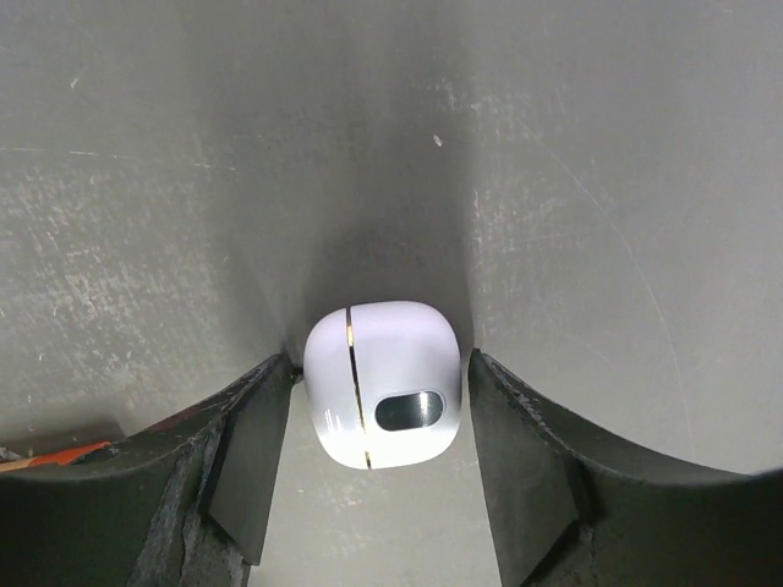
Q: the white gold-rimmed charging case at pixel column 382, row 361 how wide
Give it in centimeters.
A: 4.4cm
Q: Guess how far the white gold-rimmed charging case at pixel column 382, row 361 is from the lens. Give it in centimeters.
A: 13.1cm
